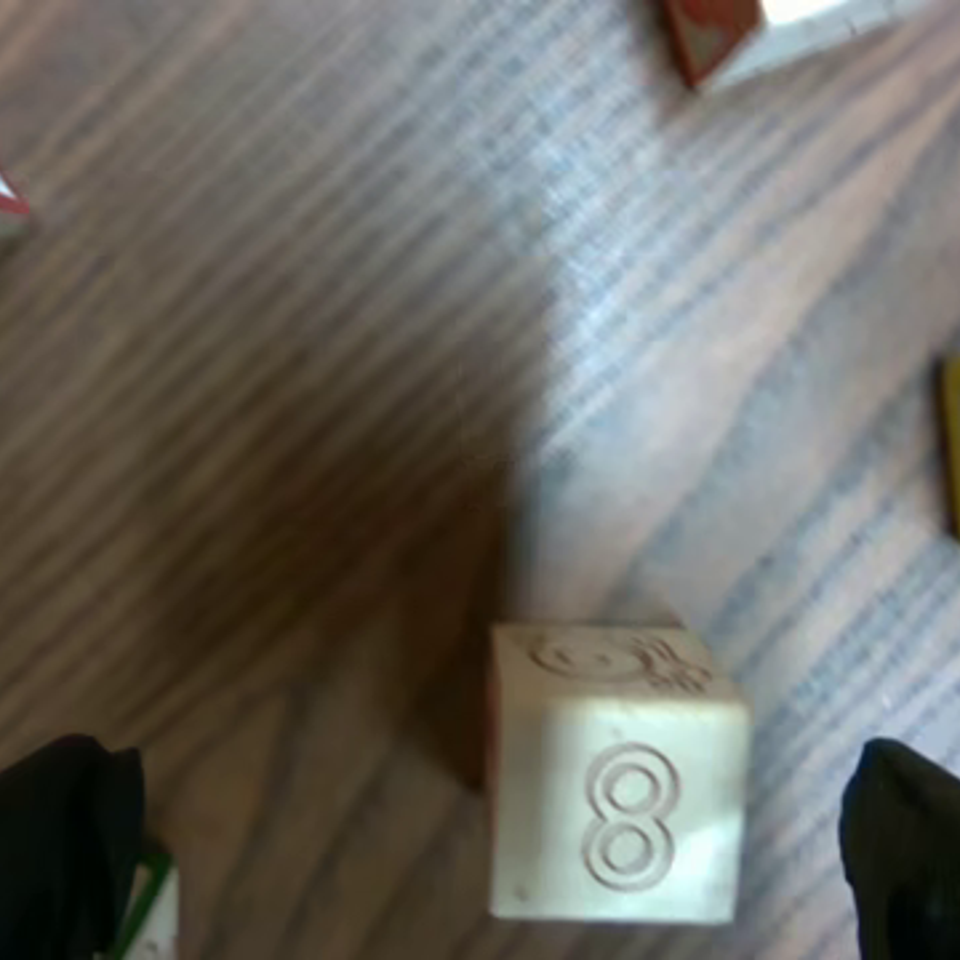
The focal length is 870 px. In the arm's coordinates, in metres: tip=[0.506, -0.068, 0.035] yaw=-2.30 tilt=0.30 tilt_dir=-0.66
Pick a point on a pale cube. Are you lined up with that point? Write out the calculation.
Pale cube: at (620, 750)
Spot straight below the gripper: (457, 661)
Error right in the picture ~ 0.020 m
Error up in the picture ~ 0.000 m
Picture right, in the arm's axes = (cos(yaw), sin(yaw)) = (cos(-2.30), sin(-2.30)) = (-0.666, -0.746)
Picture up, in the arm's axes = (-sin(yaw), cos(yaw)) = (0.746, -0.666)
Move = error right * picture right + error up * picture up = 0.020 * (-0.666, -0.746) + 0.000 * (0.746, -0.666) = (-0.013, -0.015) m
New position = tip + move = (0.506, -0.068) + (-0.013, -0.015) = (0.493, -0.083) m
Length of the move = sqrt((-0.013)**2 + (-0.015)**2) = 0.01985 m
Lined up (within 0.02 m)? 0.01985 < 0.02, so yes
